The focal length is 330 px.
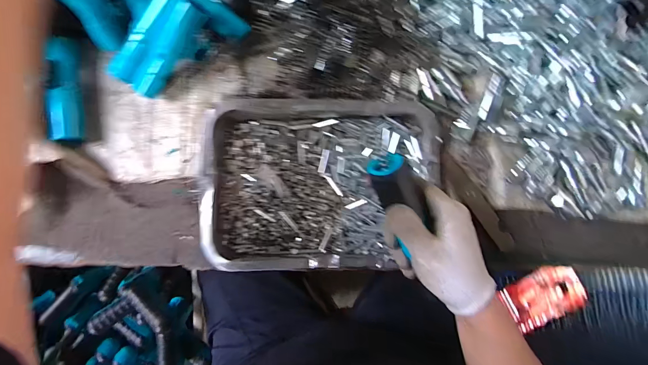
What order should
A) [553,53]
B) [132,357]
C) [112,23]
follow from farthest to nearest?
[132,357] → [112,23] → [553,53]

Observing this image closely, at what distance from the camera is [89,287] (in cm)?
65.8

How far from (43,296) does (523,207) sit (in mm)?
819

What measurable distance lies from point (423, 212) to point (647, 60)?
308 mm

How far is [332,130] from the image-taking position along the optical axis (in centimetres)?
37.4

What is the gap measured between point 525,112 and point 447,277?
21.9 cm

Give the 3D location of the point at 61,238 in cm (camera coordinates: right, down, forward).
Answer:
(-31.3, 6.6, 39.2)

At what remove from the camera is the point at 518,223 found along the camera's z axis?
1.228ft

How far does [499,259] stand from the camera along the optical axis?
0.382m

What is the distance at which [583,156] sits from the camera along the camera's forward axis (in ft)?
1.225

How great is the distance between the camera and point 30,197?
1.245 ft

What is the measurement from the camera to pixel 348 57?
373mm

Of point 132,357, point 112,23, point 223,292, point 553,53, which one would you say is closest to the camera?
point 553,53

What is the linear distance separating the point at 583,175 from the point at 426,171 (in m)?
0.178

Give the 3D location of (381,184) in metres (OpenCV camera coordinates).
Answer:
(0.049, 0.001, 0.277)

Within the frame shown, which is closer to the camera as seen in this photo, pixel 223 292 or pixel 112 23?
pixel 112 23

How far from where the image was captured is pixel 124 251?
0.395m

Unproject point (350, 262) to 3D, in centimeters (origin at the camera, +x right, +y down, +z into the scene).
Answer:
(2.9, 8.9, 36.4)

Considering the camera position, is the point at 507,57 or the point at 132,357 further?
the point at 132,357

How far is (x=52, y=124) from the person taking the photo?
1.221 ft

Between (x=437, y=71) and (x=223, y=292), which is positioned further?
(x=223, y=292)

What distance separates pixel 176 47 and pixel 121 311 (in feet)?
1.661

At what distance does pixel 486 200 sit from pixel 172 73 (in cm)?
40.0
